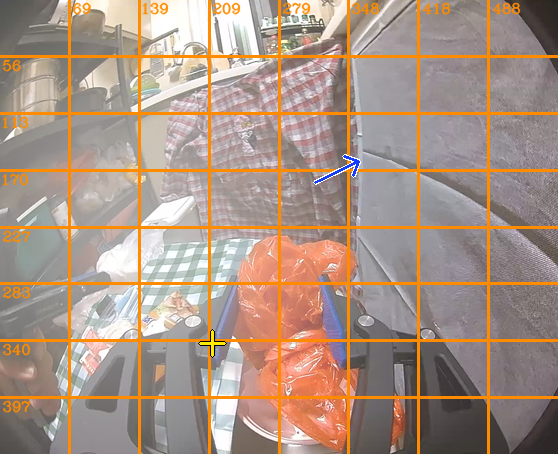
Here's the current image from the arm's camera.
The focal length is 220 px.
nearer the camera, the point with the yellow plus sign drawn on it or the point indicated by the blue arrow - The point with the yellow plus sign drawn on it
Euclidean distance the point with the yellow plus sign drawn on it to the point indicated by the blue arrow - 0.452 m
